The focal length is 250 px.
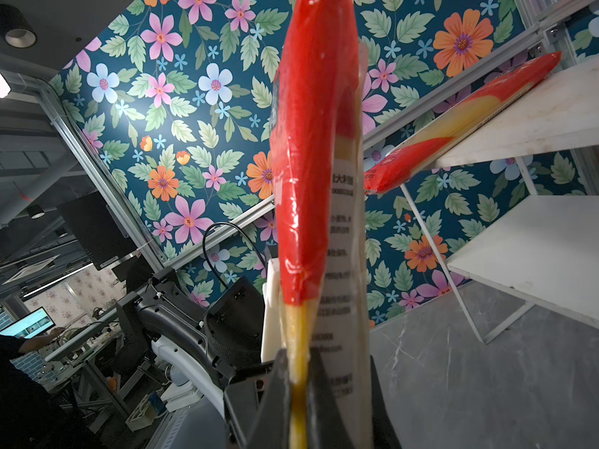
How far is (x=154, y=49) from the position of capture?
0.596 m

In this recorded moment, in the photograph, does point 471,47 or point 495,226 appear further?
point 471,47

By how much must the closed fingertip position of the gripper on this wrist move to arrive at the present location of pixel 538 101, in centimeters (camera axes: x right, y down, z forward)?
(25.5, -17.0, 16.9)

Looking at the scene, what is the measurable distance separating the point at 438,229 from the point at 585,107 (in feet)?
1.575

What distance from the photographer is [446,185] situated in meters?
0.616

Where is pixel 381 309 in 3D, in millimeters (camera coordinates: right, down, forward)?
(228, 220, 709)

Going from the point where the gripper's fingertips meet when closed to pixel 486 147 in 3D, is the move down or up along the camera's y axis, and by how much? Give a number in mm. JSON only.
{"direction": "up", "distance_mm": 116}

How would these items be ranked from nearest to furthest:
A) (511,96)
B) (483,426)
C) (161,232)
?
(511,96), (483,426), (161,232)

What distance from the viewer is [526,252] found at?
345mm

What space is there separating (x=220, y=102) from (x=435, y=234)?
0.625m

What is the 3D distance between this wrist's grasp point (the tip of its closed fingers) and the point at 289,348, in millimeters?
24

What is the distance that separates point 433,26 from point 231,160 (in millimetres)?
535

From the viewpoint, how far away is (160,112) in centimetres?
63.0

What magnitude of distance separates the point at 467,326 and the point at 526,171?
0.286m

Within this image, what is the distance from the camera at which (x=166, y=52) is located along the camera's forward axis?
1.953 ft

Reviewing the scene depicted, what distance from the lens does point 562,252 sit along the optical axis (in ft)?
1.027

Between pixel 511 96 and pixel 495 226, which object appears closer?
pixel 511 96

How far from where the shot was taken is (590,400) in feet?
1.047

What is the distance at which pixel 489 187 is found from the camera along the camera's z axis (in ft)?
1.992

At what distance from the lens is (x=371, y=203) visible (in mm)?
644

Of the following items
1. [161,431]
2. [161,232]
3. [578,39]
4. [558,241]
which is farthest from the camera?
[161,431]

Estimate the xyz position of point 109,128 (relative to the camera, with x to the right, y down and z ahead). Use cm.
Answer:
(-50.2, -23.8, 64.9)

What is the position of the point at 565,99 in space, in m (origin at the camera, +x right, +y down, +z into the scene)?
(0.243, -0.108, 0.229)

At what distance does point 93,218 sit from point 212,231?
39.8cm

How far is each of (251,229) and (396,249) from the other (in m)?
0.389

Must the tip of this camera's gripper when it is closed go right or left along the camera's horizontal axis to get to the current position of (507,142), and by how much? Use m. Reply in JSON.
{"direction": "right", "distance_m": 0.183}

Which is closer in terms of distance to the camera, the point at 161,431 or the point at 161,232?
the point at 161,232
